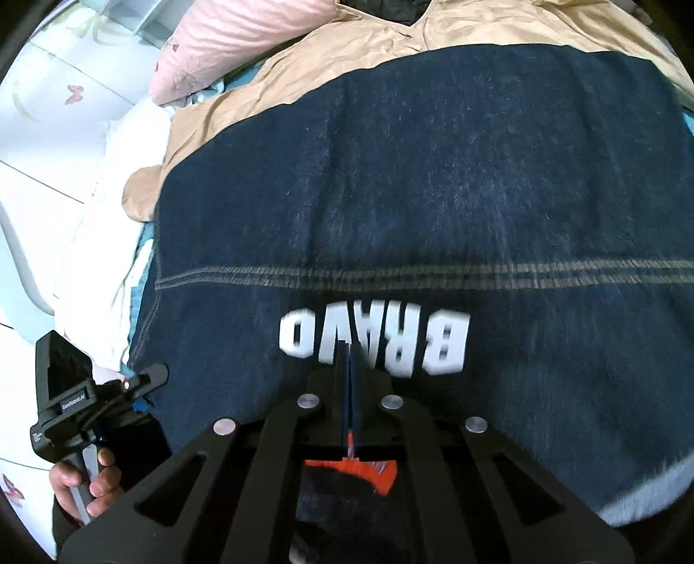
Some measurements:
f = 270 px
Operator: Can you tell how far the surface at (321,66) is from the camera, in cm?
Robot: 22.3 cm.
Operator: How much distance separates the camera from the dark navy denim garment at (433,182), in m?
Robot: 0.119 m.
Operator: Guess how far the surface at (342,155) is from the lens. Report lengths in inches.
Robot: 5.7 in.
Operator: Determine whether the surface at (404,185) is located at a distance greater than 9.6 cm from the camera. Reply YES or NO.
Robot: YES.
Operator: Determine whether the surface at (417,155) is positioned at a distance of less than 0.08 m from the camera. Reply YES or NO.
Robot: NO.
